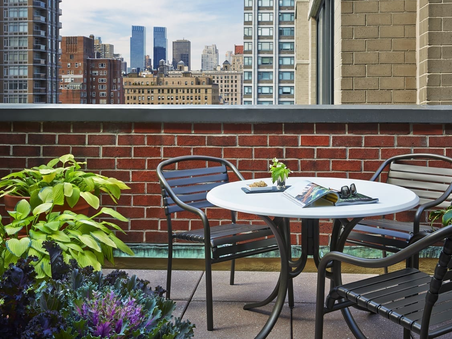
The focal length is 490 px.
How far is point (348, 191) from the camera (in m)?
2.279
